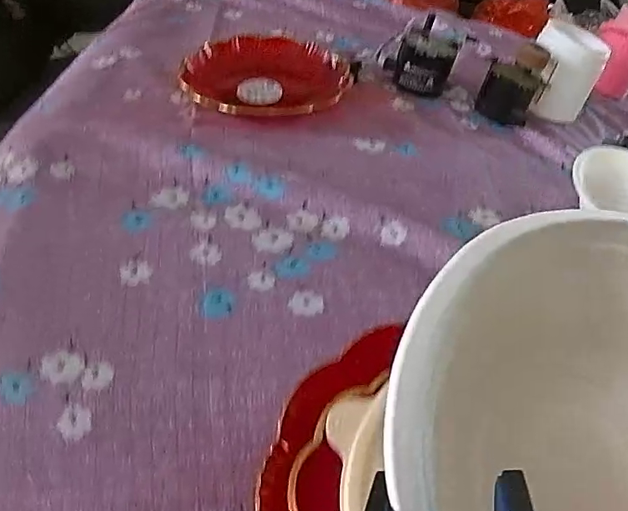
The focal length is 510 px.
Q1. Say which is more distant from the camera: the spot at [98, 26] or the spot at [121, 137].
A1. The spot at [98, 26].

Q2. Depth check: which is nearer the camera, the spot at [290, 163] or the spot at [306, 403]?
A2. The spot at [306, 403].

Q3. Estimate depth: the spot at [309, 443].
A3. 21.8 cm.

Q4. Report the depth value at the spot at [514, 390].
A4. 14.8 cm.

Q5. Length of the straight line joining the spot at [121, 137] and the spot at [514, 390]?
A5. 37.4 cm.

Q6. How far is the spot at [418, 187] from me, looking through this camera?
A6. 41.3 cm.

